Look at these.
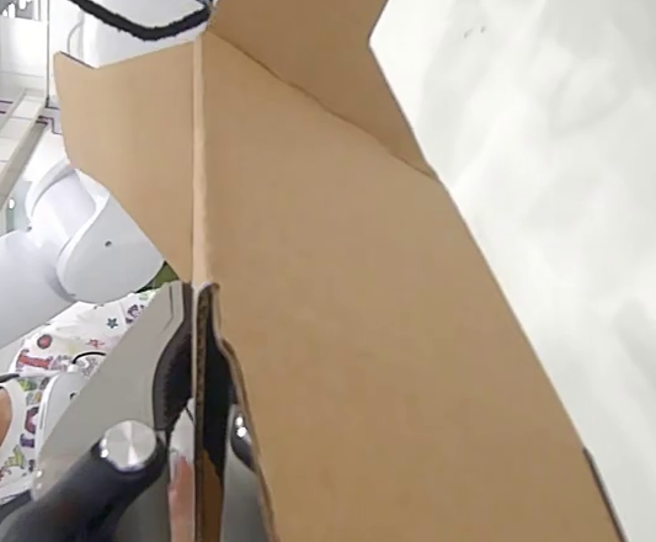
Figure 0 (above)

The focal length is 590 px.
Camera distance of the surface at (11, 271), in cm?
44

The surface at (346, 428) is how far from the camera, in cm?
9

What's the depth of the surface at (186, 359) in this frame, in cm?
10

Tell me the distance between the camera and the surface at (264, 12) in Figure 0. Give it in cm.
16

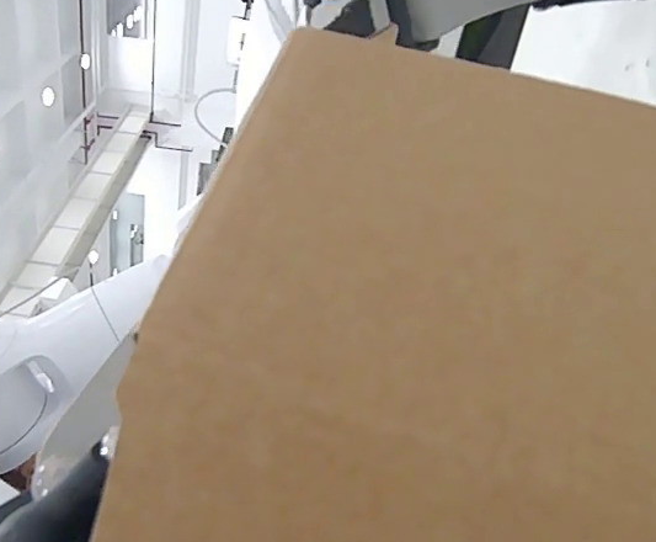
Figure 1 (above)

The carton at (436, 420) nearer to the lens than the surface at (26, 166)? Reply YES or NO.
YES

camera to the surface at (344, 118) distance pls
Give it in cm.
9

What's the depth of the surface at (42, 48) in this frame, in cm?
629

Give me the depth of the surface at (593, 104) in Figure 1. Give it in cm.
10

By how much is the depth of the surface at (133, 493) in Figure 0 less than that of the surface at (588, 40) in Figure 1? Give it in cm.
39

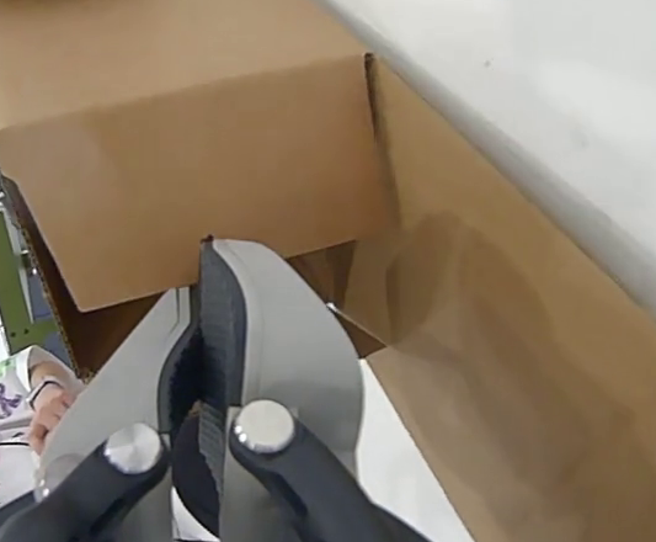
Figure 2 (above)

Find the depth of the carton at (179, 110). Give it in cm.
11

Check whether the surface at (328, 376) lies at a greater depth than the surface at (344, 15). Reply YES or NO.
NO

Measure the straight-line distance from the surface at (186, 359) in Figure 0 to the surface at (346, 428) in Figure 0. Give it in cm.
4

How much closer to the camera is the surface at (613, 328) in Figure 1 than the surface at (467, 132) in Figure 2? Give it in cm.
4

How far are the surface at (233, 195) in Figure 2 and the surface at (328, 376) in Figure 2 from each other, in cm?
5

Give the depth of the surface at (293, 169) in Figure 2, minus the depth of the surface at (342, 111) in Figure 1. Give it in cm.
4

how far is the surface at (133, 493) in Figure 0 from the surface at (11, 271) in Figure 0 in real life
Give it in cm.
43

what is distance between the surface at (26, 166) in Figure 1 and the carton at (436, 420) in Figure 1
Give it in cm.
722

